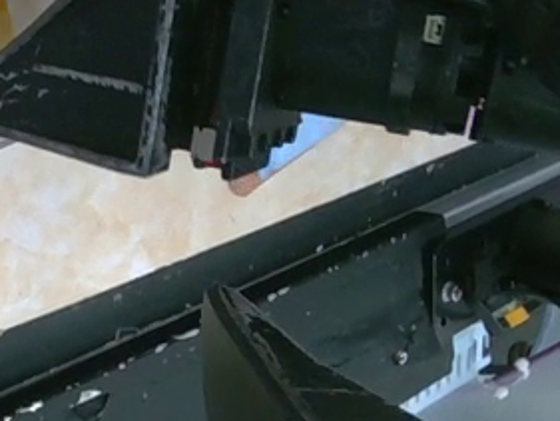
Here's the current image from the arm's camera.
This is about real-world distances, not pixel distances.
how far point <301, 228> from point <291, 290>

1.3 inches

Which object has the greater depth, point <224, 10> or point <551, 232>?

point <551, 232>

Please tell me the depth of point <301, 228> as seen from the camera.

19.3 inches

